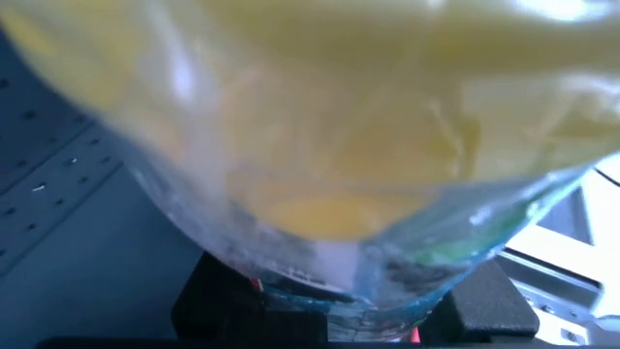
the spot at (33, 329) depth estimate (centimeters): 22.9
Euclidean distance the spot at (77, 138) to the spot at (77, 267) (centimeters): 10.5
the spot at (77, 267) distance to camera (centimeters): 25.6
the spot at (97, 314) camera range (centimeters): 24.5
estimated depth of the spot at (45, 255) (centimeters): 24.5
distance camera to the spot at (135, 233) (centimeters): 28.2
